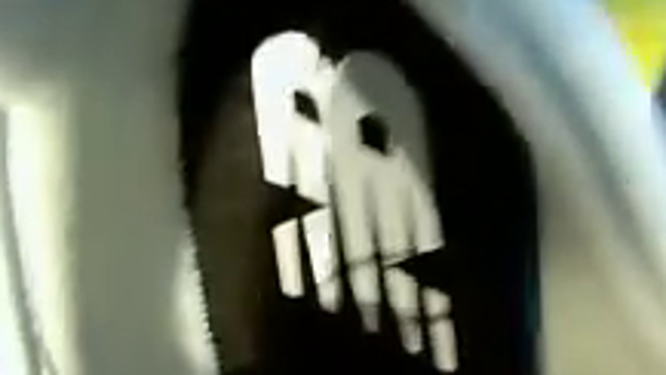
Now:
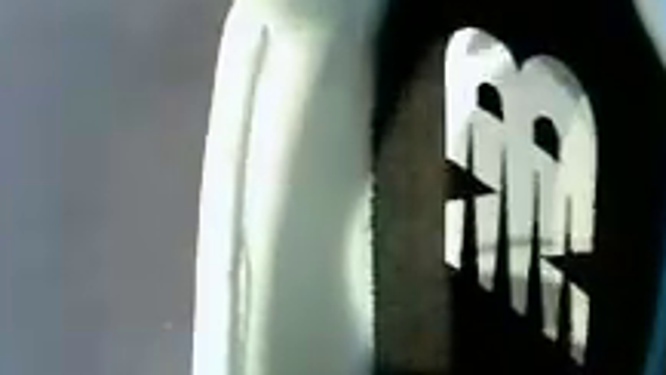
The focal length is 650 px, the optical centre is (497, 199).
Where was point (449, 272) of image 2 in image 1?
[289, 301]
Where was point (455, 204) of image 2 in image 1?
[284, 227]
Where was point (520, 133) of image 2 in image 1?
[343, 138]
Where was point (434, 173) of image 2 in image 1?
[255, 198]
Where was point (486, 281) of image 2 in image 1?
[330, 303]
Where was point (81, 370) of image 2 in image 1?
out of view
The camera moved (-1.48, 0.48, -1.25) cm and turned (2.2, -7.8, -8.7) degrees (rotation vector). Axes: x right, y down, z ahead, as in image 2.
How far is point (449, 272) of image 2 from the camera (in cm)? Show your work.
Same point in image 1: (289, 301)
Lens distortion: too large to triangulate
Depth ≈ 11.7 cm
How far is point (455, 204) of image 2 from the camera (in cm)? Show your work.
Same point in image 1: (284, 227)
Lens distortion: too large to triangulate
Depth ≈ 11.6 cm
